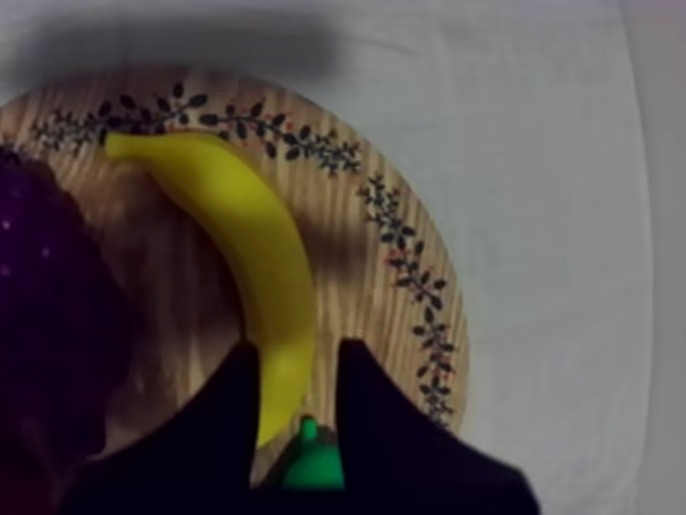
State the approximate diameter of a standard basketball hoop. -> A standard basketball hoop is about 46 centimetres (18 inches) in diameter.
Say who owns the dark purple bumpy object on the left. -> I can't tell who owns it from the photo.
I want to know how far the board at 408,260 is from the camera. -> Roughly 26.2 cm from the viewpoint.
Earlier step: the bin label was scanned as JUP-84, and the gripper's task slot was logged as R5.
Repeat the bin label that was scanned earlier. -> The scanned bin label was JUP-84.
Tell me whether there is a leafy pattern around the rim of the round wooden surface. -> Yes, there is.
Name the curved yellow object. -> It is a banana, possibly a toy one.
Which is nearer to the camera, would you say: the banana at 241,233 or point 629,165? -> Pretty sure it's the banana at 241,233.
